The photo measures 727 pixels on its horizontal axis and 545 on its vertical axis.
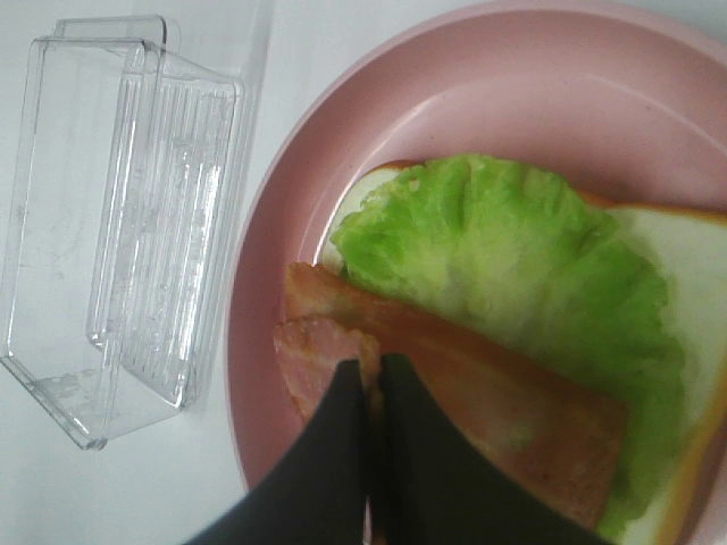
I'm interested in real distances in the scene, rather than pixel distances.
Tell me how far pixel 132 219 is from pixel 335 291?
0.202 metres

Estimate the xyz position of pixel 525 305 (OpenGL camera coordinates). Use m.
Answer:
(0.042, -0.014, -0.147)

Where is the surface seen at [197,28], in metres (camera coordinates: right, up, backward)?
(-0.087, 0.117, -0.299)

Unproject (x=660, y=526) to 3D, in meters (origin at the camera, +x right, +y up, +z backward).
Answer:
(0.068, -0.063, -0.132)

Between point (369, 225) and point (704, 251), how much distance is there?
0.090 meters

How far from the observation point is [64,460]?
389 mm

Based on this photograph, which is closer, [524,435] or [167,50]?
[524,435]

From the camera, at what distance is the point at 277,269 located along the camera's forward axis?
0.226 m

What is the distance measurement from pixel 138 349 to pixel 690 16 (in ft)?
0.993

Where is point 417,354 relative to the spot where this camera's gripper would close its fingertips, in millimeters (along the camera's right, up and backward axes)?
(14, 4, -29)

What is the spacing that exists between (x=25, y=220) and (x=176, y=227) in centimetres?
10.1

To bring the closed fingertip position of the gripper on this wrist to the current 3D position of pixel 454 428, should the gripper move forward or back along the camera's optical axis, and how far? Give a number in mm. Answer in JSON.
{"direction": "back", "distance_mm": 32}

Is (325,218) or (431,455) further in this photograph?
(325,218)

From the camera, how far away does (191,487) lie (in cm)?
29.6

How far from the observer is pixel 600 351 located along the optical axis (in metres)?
0.135

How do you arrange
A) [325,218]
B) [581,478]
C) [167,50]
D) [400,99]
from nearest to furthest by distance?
[581,478] < [400,99] < [325,218] < [167,50]

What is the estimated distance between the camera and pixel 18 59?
0.461 meters

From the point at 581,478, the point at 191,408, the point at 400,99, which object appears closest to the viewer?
the point at 581,478

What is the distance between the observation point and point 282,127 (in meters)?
0.257

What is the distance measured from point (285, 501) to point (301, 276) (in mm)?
133

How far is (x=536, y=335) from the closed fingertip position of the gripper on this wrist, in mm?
51

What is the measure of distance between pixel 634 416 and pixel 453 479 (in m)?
0.078

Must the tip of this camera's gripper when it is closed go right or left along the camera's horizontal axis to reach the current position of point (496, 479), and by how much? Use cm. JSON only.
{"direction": "right", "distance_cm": 1.7}

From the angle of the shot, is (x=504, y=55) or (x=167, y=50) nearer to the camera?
(x=504, y=55)

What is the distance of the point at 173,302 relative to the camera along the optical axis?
1.007 feet

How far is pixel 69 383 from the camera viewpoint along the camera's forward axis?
312 millimetres

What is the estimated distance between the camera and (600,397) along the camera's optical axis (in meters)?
0.132
